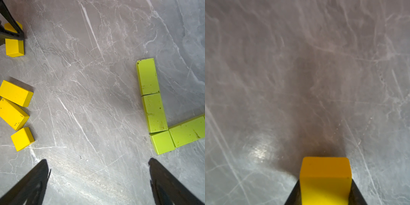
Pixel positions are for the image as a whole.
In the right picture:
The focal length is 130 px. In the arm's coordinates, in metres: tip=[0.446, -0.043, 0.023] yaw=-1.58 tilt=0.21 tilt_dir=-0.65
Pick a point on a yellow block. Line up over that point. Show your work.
Yellow block: at (325, 191)
Spot straight below the gripper: (325, 185)
Error right in the image ~ -0.002 m
Error up in the image ~ 0.008 m, ignoring height (the point only appears below the landing spot because of the viewpoint)
Image right, in the arm's axes = (cos(yaw), sin(yaw)) = (cos(-1.58), sin(-1.58)) = (-0.009, -1.000)
Image up, in the arm's axes = (-sin(yaw), cos(yaw)) = (1.000, -0.009)
Move = error right * image right + error up * image up = -0.002 * (-0.009, -1.000) + 0.008 * (1.000, -0.009) = (0.008, 0.002) m
Target = tip + move = (0.446, -0.043) + (0.008, 0.002) = (0.454, -0.041) m
Length of the move = sqrt(0.008**2 + 0.002**2) = 0.008 m
Lined up already (within 0.02 m)? 0.008 < 0.02, so yes
